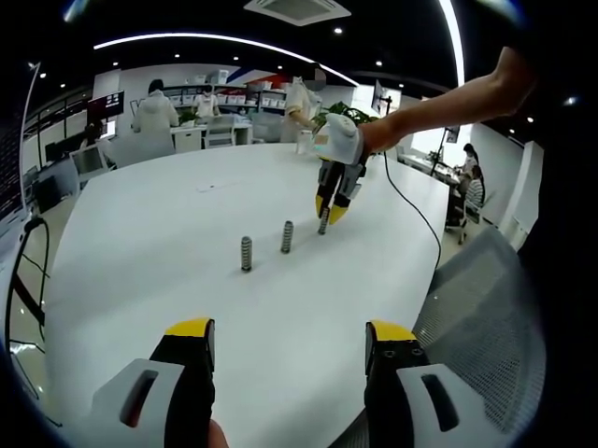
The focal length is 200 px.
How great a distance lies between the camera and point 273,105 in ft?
16.608

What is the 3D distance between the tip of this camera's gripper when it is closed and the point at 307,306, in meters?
0.144

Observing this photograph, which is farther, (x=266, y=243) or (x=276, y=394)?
(x=266, y=243)

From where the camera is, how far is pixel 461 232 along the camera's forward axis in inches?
87.00

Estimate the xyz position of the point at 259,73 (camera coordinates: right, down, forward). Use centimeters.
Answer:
(-110.6, -511.8, 472.5)

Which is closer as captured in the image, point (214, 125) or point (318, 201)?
point (318, 201)

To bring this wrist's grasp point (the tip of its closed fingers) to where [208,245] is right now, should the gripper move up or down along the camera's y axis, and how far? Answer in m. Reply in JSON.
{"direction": "up", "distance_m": 0.036}

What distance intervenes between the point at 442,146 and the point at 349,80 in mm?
4460

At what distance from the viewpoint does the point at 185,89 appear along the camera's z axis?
3736mm

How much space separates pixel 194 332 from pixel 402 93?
661.7 centimetres

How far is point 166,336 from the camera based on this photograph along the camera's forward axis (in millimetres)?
75

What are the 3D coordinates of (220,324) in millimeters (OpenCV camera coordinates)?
(-88, 111, 209)

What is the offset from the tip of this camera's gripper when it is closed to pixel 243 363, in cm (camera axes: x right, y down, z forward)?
(-5.8, 8.2, 5.7)

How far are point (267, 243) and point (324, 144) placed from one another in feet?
0.648

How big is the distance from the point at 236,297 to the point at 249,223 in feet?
0.621

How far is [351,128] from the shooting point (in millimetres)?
243

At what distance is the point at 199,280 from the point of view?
0.850ft

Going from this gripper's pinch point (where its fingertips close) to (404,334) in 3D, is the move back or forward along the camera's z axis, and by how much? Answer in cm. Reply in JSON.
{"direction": "back", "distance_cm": 3.0}

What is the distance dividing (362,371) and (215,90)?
6.430 m

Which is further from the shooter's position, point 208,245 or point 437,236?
point 437,236

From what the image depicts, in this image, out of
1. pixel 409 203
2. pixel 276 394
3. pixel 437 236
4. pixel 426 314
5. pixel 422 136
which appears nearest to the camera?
pixel 276 394

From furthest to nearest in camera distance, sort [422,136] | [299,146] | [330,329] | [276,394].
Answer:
[422,136] > [299,146] > [330,329] > [276,394]

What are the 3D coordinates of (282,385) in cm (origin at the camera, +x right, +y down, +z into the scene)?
(-1.1, 15.8, 15.8)

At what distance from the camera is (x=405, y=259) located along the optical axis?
36.6 centimetres

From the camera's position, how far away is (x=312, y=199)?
1.809 feet

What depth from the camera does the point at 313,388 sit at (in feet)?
0.516

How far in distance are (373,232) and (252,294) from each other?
0.317 meters
